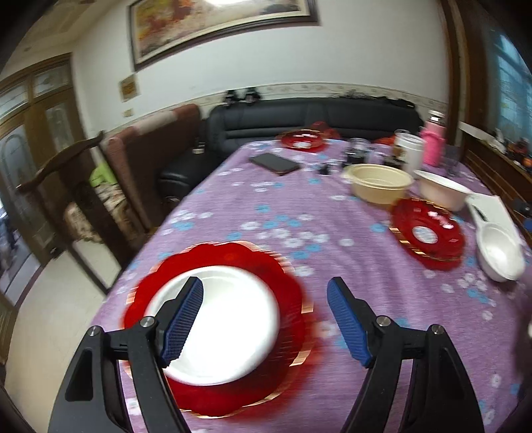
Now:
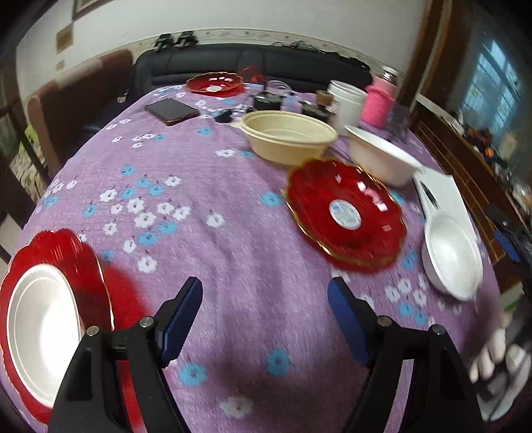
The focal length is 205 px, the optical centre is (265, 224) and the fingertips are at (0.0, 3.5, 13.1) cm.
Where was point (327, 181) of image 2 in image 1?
[410, 213]
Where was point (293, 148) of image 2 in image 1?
[387, 191]
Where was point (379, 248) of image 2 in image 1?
[449, 254]
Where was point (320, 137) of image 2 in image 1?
[401, 182]
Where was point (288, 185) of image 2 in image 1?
[390, 217]
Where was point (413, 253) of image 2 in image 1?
[472, 257]
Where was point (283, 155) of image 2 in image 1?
[380, 197]
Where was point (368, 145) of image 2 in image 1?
[434, 183]
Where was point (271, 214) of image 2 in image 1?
[381, 237]
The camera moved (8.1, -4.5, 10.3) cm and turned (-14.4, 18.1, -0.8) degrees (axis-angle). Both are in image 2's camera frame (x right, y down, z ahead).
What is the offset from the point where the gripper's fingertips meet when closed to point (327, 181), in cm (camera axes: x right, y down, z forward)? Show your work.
Match in image 1: (410, 213)
Lens distortion: too large to triangulate
Estimated depth ≈ 26.5 cm
Right of the camera ≈ 8.4 cm
Down from the camera ≈ -5.8 cm
Offset = (right, down, depth) - fingertips = (8.4, -5.8, 26.5) - (0.0, 3.5, 13.1) = (8.4, -9.3, 13.4) cm
Would closing now pinch that exact spot? no
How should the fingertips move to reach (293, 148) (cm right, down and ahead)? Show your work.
Match in image 1: (387, 191)
Lens distortion: too large to triangulate
Estimated depth ≈ 23.8 cm
Right of the camera ≈ 3.4 cm
Down from the camera ≈ -9.3 cm
Offset = (right, down, depth) - fingertips = (3.4, -9.3, 23.8) - (0.0, 3.5, 13.1) = (3.4, -12.8, 10.7) cm
Would closing now pinch that exact spot? no
